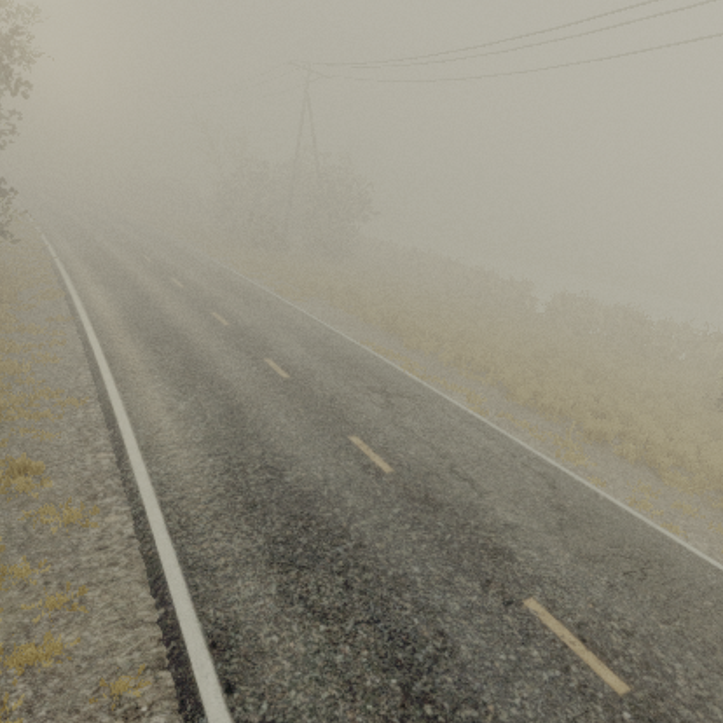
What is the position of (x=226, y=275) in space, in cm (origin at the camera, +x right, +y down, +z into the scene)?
(-608, -395, 2719)

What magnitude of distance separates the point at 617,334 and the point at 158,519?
76.9 ft

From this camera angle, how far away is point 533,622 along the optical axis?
6.19 metres

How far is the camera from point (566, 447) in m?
12.1

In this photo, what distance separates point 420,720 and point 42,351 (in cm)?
1286

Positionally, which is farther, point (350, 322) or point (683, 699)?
point (350, 322)

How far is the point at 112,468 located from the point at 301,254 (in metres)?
30.3

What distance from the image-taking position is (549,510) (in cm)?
879

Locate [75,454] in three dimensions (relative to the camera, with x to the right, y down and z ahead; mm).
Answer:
(-4529, 1534, 9697)

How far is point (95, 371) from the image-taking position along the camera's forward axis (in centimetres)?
1328

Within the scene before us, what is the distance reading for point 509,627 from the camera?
609cm

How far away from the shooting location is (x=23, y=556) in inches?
278

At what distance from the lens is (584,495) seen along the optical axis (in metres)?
9.56

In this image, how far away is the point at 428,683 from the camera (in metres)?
5.33

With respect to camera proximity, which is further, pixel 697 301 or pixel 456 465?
pixel 697 301

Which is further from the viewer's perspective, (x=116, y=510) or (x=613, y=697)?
(x=116, y=510)

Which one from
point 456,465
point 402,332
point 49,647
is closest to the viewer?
point 49,647

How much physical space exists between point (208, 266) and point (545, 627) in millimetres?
25859

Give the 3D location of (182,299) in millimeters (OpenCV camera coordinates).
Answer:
(-6067, -2112, 20585)

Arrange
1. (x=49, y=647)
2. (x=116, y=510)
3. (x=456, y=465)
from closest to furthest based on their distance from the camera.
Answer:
(x=49, y=647) → (x=116, y=510) → (x=456, y=465)

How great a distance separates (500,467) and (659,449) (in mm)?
4141

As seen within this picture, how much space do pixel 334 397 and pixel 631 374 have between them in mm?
11157
